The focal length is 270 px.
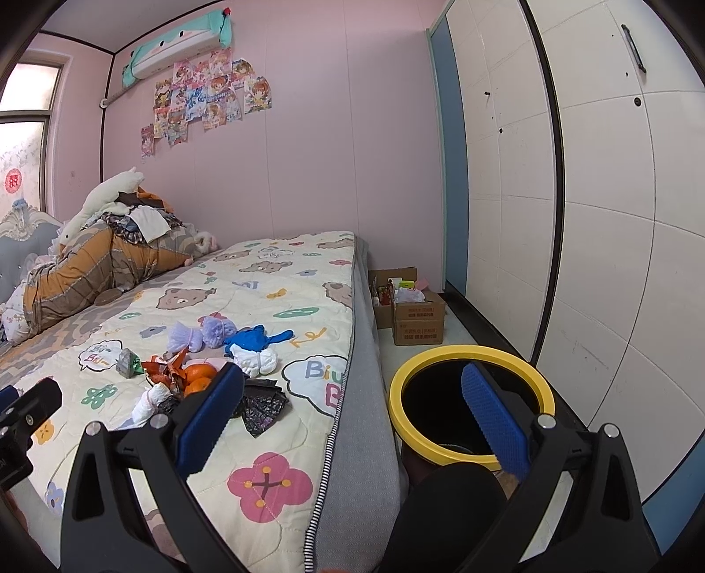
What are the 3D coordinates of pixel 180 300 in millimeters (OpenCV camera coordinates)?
(-592, 51, 784)

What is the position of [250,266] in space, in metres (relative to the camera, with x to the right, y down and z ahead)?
(-0.467, -0.086, 1.160)

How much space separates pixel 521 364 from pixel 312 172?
66.78 inches

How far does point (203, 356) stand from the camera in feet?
1.50

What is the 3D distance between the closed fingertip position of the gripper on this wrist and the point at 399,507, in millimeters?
219

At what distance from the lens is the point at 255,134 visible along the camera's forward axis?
1.60m

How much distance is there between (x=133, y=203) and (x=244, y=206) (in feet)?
2.69

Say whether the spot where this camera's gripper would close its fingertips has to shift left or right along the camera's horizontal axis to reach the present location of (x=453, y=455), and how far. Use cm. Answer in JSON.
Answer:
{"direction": "right", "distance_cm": 11.9}

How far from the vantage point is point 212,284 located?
2.989 feet

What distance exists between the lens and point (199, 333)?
498 mm

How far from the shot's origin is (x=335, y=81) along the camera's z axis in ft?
4.84

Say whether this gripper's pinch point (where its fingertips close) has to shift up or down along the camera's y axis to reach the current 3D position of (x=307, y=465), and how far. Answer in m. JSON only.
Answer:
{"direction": "down", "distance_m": 0.156}

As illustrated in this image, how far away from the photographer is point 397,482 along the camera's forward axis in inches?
9.57

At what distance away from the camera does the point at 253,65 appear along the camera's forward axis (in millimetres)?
1388

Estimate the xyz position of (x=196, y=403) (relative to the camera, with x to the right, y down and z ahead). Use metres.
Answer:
(-0.053, 0.039, 0.073)

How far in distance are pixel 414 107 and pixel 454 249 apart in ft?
3.41

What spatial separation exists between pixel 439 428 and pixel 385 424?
262 mm

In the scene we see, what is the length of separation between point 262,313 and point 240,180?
1.47m

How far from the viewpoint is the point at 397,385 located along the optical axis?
1.333 ft

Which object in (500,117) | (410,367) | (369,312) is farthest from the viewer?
(500,117)

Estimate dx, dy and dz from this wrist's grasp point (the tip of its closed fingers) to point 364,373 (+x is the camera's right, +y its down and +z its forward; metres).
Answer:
(0.016, 0.111, 0.311)

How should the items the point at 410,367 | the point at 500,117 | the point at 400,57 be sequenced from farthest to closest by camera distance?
the point at 400,57 > the point at 500,117 > the point at 410,367

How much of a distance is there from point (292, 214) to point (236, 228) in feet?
1.43

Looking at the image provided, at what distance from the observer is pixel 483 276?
1.33 metres

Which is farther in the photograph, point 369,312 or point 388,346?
point 388,346

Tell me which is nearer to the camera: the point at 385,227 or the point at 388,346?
the point at 388,346

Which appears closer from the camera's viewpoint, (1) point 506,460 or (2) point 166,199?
(1) point 506,460
